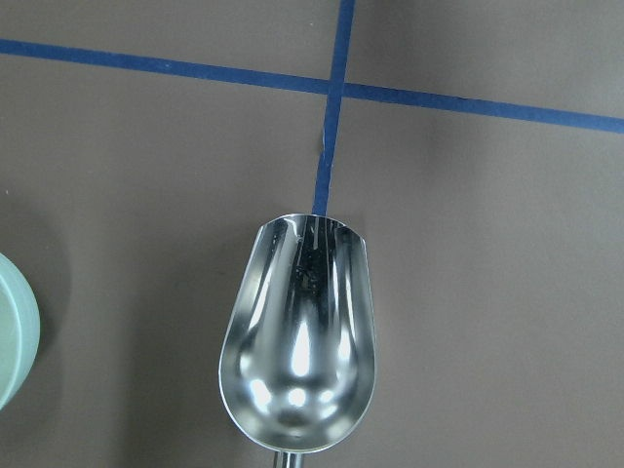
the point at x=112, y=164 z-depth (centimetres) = 32
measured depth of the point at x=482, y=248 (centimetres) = 32
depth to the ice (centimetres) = ice not visible
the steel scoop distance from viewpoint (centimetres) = 29
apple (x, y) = no apple in view
